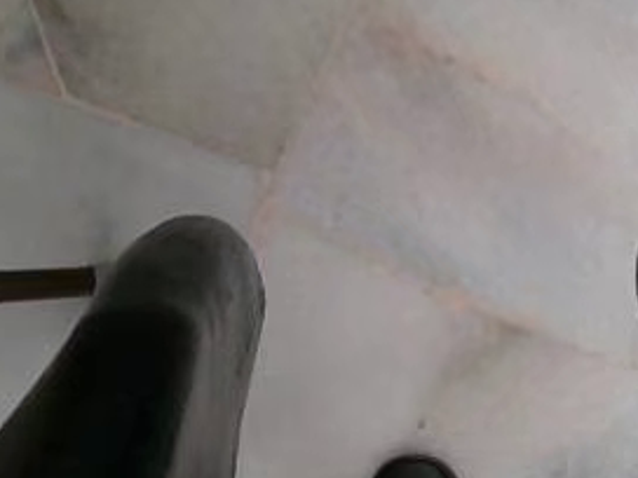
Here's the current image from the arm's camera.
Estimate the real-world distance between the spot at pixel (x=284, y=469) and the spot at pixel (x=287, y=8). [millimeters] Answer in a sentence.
Taking depth into account, the spot at pixel (x=284, y=469) and the spot at pixel (x=287, y=8) are 317 mm apart.

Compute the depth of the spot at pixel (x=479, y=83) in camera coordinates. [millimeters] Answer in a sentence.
Looking through the camera, the spot at pixel (x=479, y=83) is about 638 mm away.

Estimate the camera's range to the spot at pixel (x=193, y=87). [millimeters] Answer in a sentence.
Along the camera's viewing axis, the spot at pixel (x=193, y=87) is 655 mm out.

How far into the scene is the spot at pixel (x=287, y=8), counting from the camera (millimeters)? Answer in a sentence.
The spot at pixel (x=287, y=8) lies at roughly 653 mm from the camera.

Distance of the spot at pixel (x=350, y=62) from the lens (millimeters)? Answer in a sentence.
From where the picture was taken, the spot at pixel (x=350, y=62) is about 647 mm away.

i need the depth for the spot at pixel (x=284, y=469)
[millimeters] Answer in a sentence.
The spot at pixel (x=284, y=469) is at a depth of 627 mm.

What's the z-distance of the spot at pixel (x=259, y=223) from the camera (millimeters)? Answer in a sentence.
Looking through the camera, the spot at pixel (x=259, y=223) is about 643 mm away.

